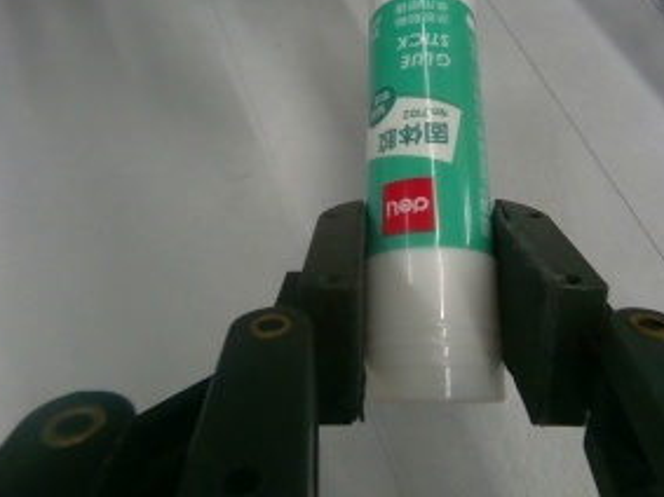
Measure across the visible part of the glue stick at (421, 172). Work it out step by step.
Actual size ≈ 2.0 cm
Edges: (369, 172), (486, 172)
Size in the image = 486 - 369 = 117 px
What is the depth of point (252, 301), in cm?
14.3
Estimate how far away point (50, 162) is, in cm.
16.2
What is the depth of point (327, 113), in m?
0.167
